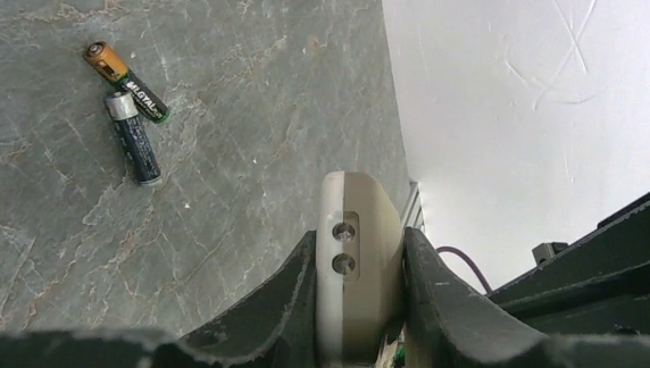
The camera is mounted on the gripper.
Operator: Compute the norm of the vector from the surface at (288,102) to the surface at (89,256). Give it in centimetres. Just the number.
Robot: 19.8
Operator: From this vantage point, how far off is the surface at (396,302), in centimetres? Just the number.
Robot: 11.5
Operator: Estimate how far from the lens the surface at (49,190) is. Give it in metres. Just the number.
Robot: 0.185
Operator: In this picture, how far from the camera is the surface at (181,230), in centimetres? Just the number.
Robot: 24.9
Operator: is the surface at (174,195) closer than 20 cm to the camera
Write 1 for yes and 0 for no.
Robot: 0
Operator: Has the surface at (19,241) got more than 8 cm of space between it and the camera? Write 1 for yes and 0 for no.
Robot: 1
